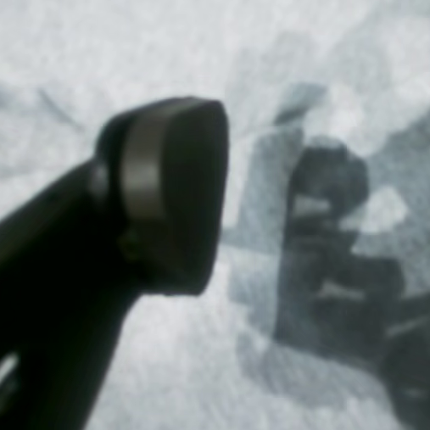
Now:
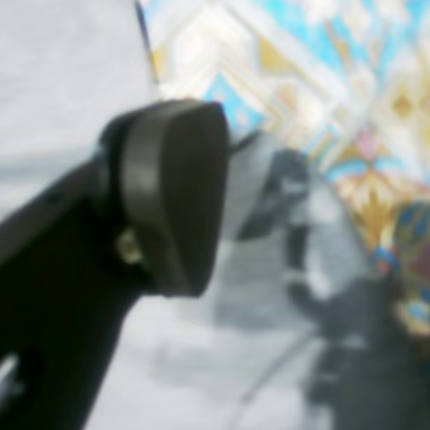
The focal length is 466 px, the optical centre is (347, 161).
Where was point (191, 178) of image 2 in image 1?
on the gripper
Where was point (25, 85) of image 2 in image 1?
[33, 13]
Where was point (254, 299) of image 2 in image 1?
[281, 128]
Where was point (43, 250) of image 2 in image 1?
on the gripper
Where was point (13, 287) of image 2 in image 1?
on the gripper
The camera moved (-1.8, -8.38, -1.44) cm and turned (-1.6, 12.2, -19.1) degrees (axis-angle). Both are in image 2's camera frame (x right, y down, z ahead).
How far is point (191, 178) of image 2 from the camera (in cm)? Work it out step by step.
Match in image 1: it moves with the camera, so can't triangulate
Depth ≈ 8.6 cm
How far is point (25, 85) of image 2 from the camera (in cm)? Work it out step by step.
Match in image 1: (33, 13)
Lens distortion: small
Without the rotation = (33, 13) rotated by (1.6, -12.2, 19.1) degrees = (-54, -161)
Disparity in y = -161 − 85 = -246 px
Pixels from centre = -161 − 161 = -322 px
Depth = (focal length × move down − pixels from centre × move ahead) ÷ disparity = (466 × (-8.38) − (-322) × (-1.44)) ÷ (-246) = (-3905.08 − 463.68) ÷ (-246) = -4368.76 ÷ (-246) = 17.8 cm
